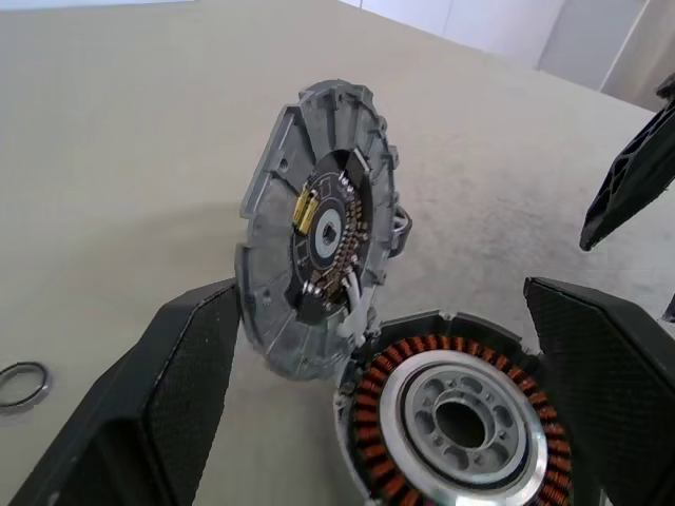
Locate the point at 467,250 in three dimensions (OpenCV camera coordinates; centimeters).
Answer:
(7.3, -0.4, 22.8)

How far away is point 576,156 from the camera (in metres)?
0.349

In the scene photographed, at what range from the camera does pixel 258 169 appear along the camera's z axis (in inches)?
3.62

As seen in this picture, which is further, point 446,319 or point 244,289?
point 446,319

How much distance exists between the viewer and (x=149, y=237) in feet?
0.643

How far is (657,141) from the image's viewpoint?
16.3 centimetres

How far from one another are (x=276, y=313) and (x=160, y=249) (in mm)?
113

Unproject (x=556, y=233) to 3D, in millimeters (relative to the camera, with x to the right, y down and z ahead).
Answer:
(138, -15, 256)

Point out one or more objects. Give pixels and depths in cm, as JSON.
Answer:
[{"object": "lid", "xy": [316, 227], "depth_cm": 11.7}, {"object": "motor housing", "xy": [457, 412], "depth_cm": 13.1}]

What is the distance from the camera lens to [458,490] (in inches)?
4.23

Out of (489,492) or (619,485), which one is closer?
(619,485)

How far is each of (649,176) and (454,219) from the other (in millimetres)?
102

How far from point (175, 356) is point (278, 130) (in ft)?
0.180

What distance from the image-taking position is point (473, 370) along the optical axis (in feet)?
0.446

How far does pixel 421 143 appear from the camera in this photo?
316mm

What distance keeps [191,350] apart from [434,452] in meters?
0.077

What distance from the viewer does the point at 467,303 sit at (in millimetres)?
197

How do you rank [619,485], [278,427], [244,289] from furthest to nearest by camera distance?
[278,427]
[244,289]
[619,485]
